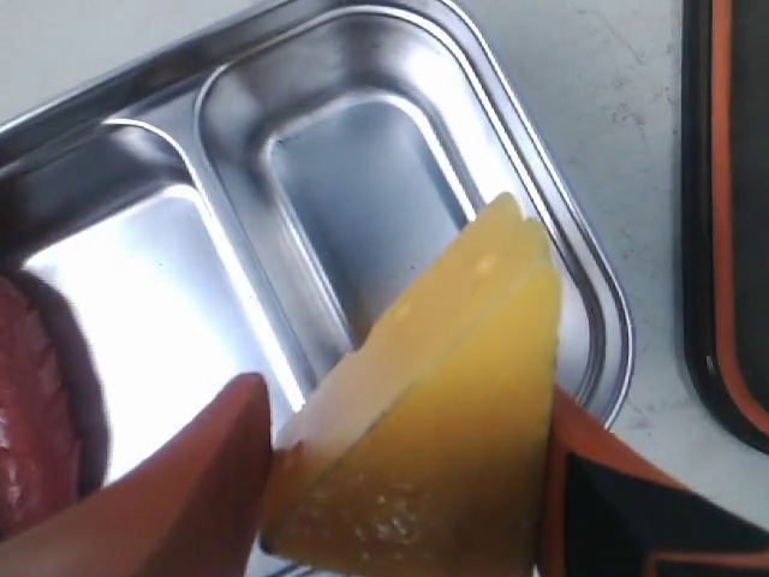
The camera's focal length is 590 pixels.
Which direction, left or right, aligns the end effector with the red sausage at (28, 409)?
left
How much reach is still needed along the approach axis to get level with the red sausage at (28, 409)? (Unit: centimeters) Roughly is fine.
6 cm
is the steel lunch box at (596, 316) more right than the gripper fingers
yes
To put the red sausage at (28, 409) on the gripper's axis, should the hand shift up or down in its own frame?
down
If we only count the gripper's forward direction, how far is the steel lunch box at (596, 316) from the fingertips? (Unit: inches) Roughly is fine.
2 in
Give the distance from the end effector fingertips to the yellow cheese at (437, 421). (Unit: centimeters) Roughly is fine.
3 cm
